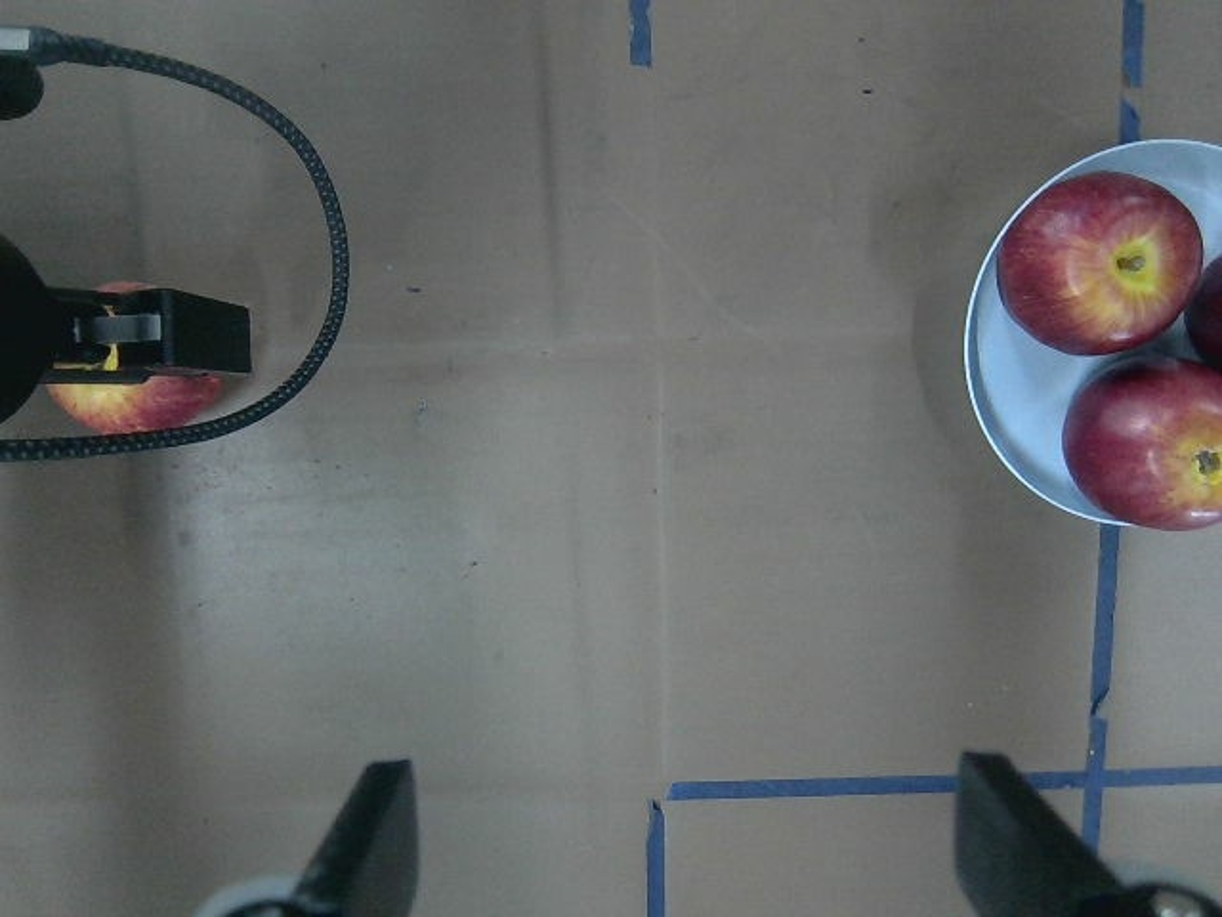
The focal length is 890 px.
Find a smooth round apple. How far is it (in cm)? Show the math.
Pixel: (1100, 256)
Edges: (1100, 172), (1100, 354)
Span in the image = 354 - 172 = 182 px
Physical span ~ 7.6 cm
Distance = focal length * physical span / span in the image = 890 * 7.6 / 182 = 37.2 cm
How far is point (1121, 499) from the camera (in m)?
0.404
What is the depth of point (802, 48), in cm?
42.0
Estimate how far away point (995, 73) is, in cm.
42.1
